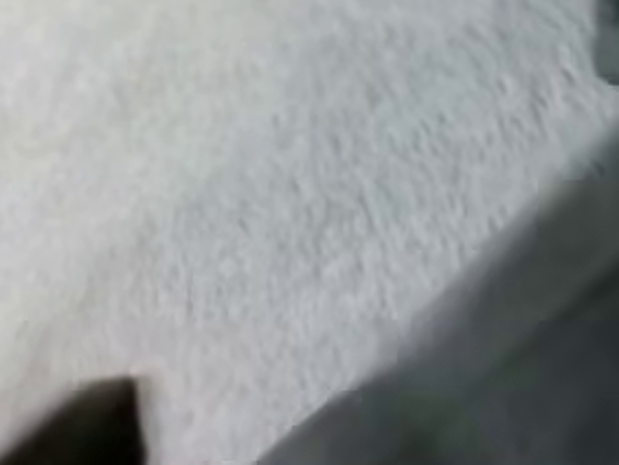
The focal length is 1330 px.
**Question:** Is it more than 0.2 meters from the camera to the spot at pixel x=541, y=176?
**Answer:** Yes.

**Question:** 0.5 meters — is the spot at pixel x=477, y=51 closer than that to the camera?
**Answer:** Yes.

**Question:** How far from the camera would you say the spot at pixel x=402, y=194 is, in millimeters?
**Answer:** Roughly 332 millimeters.

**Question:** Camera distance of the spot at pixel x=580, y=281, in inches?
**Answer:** The camera is 11.2 inches from the spot at pixel x=580, y=281.

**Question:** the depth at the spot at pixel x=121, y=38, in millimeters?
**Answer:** Roughly 432 millimeters.

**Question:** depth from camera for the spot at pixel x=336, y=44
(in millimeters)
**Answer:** I'd estimate 353 millimeters.

